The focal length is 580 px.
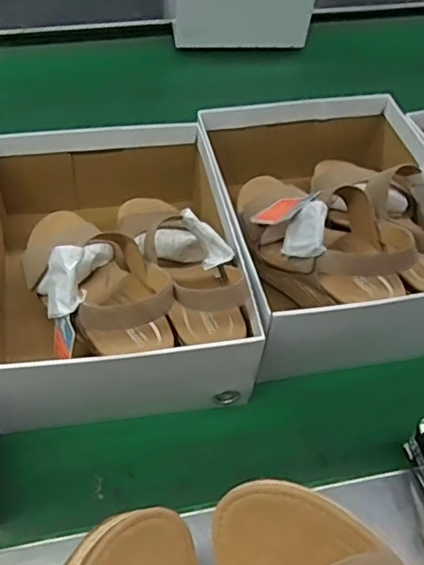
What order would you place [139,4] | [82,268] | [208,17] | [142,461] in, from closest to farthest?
[142,461] < [82,268] < [208,17] < [139,4]

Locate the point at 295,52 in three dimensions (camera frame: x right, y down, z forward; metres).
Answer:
(0.136, -0.375, 0.996)

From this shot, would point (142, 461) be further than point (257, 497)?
Yes

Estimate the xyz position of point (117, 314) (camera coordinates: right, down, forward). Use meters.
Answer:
(-0.074, 0.025, 0.452)

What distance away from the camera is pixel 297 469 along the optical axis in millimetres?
512

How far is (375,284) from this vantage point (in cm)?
56.1

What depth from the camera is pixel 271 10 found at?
3.135 feet

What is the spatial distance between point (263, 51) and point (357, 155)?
346 millimetres

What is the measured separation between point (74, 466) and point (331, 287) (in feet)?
0.940

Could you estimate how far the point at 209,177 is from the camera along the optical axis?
0.630 m

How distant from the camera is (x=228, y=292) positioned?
18.80 inches

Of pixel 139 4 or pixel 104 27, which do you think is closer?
pixel 104 27

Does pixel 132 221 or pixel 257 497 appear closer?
pixel 257 497

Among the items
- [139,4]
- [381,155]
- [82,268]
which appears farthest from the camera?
[139,4]

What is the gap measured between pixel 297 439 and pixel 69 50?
2.385 feet

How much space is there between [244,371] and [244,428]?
52mm

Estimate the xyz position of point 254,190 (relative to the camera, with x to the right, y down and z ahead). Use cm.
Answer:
(4.8, -10.5, 68.2)

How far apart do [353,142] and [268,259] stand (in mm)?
225

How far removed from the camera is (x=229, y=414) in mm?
532

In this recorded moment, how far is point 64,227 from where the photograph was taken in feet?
2.034

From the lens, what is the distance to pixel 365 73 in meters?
1.009

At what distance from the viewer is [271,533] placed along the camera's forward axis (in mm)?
292

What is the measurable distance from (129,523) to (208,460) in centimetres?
22.4
